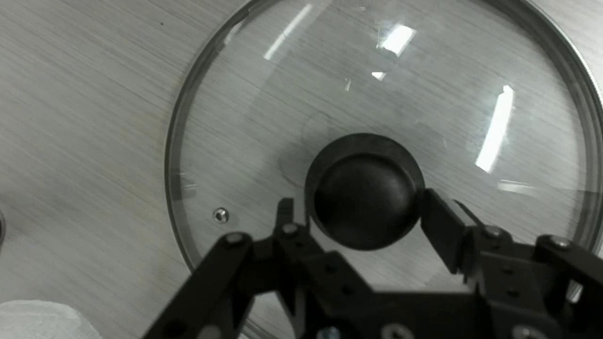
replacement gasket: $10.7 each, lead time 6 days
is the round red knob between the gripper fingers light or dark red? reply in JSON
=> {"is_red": false, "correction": "the knob is black"}
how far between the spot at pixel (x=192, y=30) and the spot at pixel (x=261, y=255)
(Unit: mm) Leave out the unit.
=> 161
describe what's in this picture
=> A black gripper is at the round black knob of a clear glass lid, over a grey, finely streaked surface.
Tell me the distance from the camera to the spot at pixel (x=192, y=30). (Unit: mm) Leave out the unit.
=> 215
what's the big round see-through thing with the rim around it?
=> a glass lid
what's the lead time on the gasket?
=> The lead time is 6 days.
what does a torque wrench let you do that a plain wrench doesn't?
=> It lets you tighten a fastener to a set torque.
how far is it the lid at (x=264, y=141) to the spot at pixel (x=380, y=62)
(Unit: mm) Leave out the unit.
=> 83
